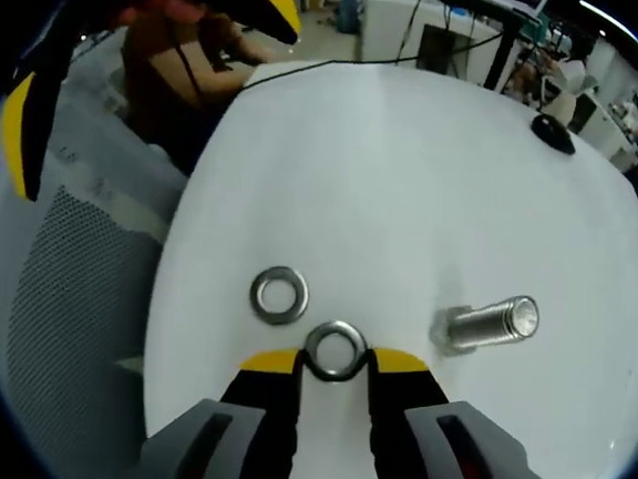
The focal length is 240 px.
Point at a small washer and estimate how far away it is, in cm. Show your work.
Location: (287, 275)
Edges: (266, 269), (292, 321)
Apparent span = sqrt((292 - 266)**2 + (321 - 269)**2) = 58 px
Real span ~ 3.6 cm
Distance = focal length * real span / apparent span = 240 * 3.6 / 58 = 14.9 cm
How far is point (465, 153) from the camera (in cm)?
18.3
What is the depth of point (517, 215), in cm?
15.5
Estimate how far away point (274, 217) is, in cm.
16.0
